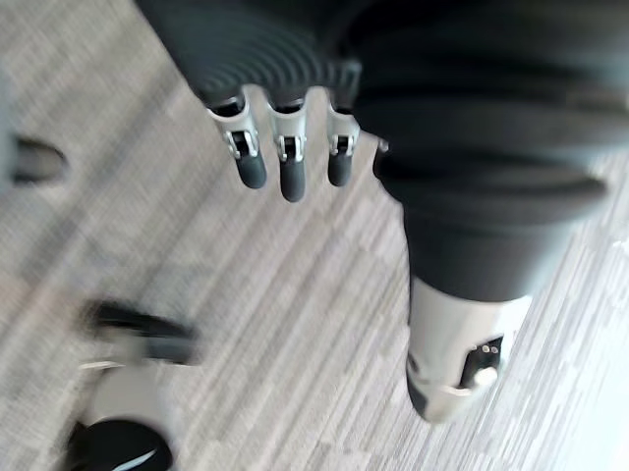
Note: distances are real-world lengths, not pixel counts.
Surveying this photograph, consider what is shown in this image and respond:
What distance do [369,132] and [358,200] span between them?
732mm

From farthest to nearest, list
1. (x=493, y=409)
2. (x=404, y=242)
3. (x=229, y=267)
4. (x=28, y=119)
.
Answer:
(x=493, y=409) > (x=404, y=242) > (x=229, y=267) > (x=28, y=119)

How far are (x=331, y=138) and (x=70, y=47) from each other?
0.58m

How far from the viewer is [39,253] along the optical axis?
0.49 metres

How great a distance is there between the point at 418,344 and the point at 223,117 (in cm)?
11.9

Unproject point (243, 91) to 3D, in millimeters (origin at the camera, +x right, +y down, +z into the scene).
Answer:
(-30, -57, 111)

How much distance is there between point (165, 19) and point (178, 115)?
588 millimetres

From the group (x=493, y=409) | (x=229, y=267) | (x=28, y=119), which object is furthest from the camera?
(x=493, y=409)

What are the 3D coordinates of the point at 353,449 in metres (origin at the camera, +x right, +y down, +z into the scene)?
(0.088, 0.601, 0.874)

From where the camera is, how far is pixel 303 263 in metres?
0.73

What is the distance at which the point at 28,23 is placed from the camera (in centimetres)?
44.3

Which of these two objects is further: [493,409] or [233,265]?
[493,409]

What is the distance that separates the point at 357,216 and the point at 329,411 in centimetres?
54.1

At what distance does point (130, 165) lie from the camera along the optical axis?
0.53 meters

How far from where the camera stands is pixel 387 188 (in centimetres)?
7.5

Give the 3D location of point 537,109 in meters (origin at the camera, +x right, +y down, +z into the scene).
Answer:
(0.035, -0.022, 0.049)

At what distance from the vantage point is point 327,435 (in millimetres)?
826

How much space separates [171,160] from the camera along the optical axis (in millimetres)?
562

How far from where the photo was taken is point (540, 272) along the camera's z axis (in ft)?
0.21

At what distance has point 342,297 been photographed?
0.80 meters

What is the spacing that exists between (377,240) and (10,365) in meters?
0.78

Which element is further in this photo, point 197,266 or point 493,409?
point 493,409

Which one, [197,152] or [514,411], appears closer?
[197,152]
